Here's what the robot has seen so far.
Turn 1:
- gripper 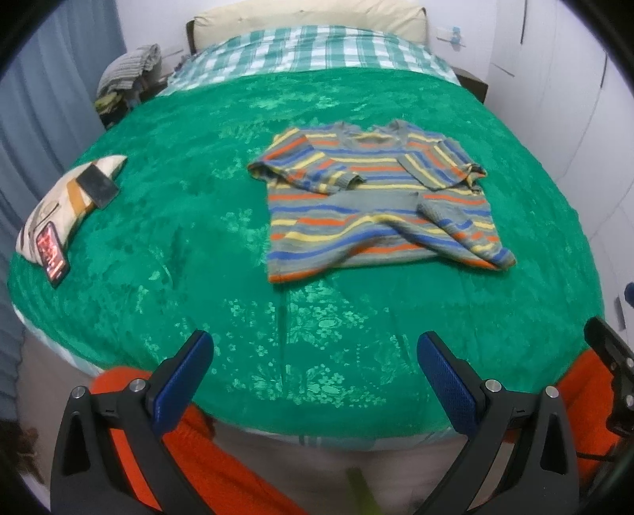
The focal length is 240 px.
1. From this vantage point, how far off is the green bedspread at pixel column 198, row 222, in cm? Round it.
34
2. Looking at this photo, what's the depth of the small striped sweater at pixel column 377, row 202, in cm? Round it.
35
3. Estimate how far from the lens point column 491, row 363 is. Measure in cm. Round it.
22
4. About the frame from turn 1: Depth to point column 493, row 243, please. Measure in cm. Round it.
30
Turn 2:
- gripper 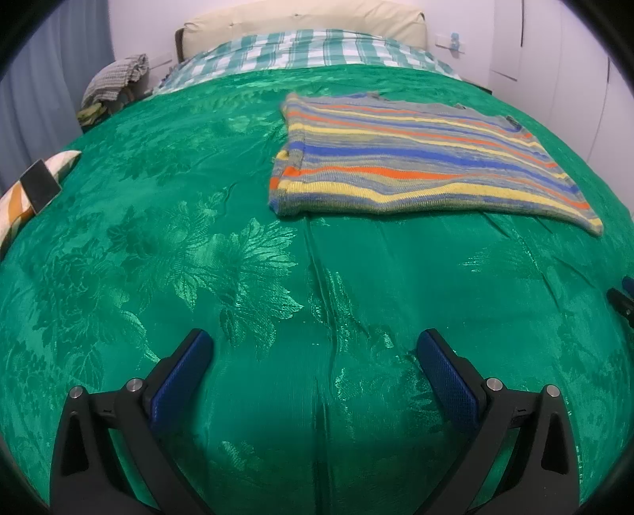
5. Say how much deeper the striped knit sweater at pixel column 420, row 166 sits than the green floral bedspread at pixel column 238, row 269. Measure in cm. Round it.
4
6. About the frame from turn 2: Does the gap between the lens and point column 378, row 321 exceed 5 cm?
yep
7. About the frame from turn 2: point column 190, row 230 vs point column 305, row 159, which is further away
point column 305, row 159
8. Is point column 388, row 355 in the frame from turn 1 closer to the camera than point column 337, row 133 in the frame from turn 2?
nope
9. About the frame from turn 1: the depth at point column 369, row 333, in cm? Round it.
25
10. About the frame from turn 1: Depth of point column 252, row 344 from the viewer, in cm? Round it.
25
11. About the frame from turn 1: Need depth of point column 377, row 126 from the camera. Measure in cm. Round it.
46
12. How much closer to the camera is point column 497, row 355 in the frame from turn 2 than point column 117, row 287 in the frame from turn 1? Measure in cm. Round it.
20
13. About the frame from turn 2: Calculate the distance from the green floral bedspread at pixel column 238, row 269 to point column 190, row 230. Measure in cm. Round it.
5
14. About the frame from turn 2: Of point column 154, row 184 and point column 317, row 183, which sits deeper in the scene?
point column 154, row 184
